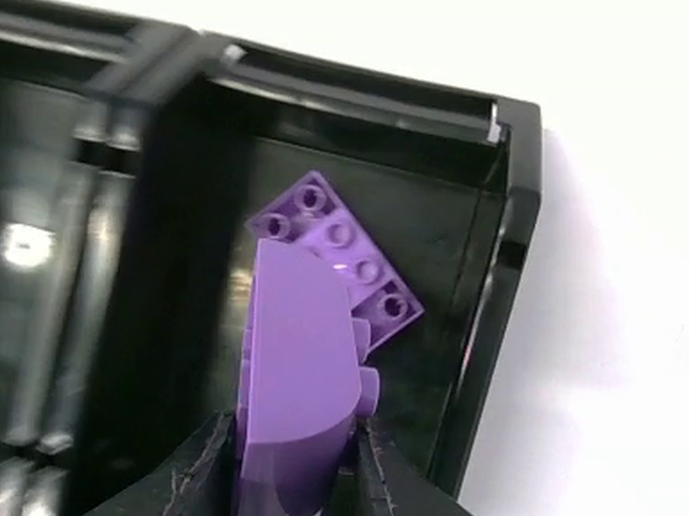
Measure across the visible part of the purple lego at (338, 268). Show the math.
True size ≈ 6.4 cm
Endpoints: (280, 195), (392, 336)
Apparent size = √((392 - 280)² + (336 - 195)²) = 180 px
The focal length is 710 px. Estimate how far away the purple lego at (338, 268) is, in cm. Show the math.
Distance from the camera = focal length × true size / apparent size = 710 × 6.4 / 180 = 25.2 cm
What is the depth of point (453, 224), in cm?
26.1
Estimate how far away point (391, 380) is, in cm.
26.8
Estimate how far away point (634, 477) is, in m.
0.266
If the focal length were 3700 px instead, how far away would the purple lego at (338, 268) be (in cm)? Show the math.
Distance from the camera = focal length × true size / apparent size = 3700 × 6.4 / 180 = 131.6 cm
